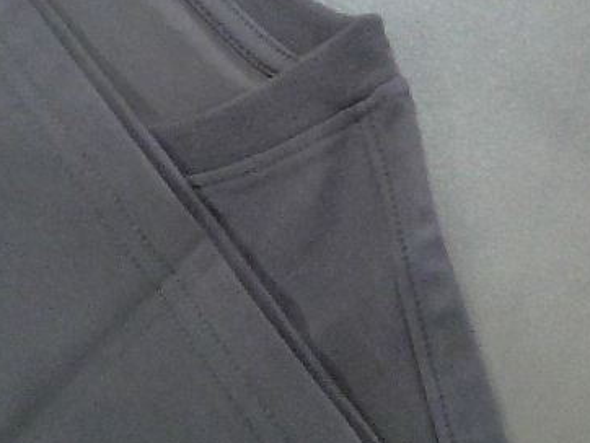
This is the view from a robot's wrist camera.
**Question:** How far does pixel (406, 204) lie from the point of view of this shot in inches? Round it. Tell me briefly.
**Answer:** The picture puts pixel (406, 204) at a depth of 7in.

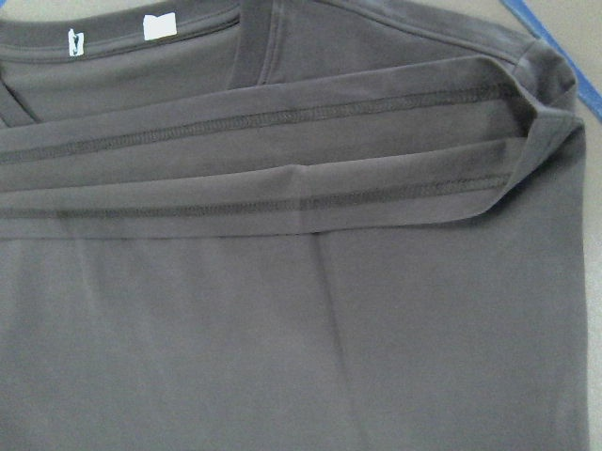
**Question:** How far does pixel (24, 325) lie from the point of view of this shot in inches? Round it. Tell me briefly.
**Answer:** The picture puts pixel (24, 325) at a depth of 12in.

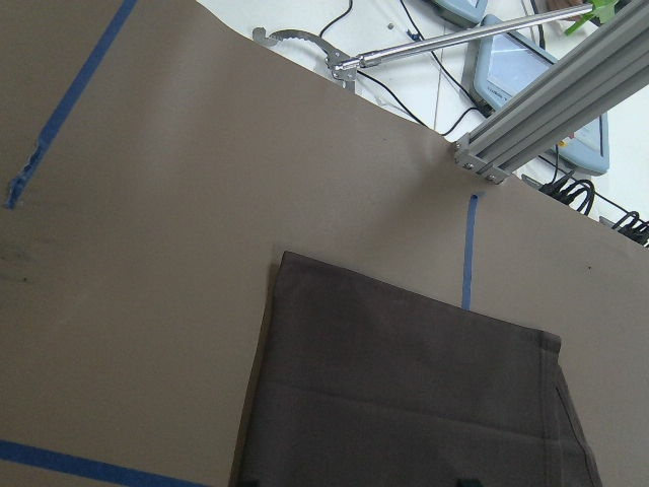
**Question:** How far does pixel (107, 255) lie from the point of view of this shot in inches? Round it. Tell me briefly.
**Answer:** The picture puts pixel (107, 255) at a depth of 14in.

